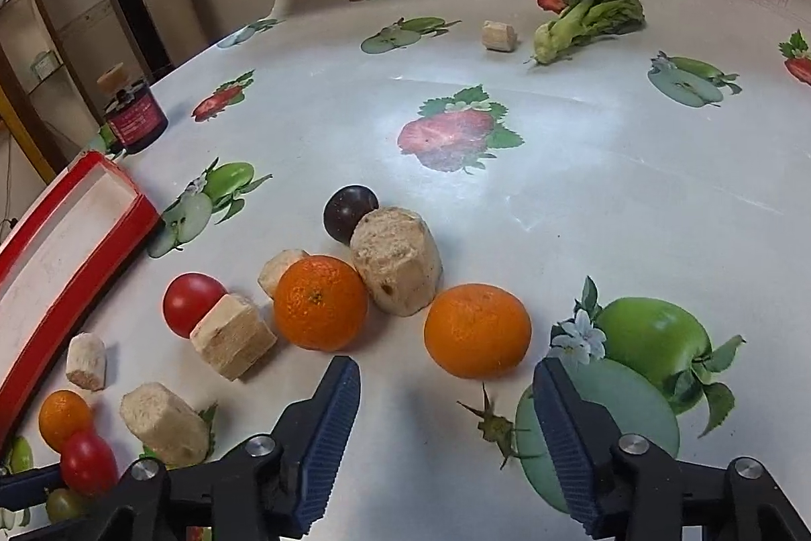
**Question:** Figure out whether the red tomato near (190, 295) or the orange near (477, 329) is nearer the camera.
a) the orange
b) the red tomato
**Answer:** a)

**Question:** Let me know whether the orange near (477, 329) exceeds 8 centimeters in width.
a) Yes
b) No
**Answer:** b)

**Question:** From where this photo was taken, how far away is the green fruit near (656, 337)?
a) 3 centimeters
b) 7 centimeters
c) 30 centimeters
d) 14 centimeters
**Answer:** d)

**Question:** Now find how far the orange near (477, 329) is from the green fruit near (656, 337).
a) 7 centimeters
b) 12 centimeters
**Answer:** a)

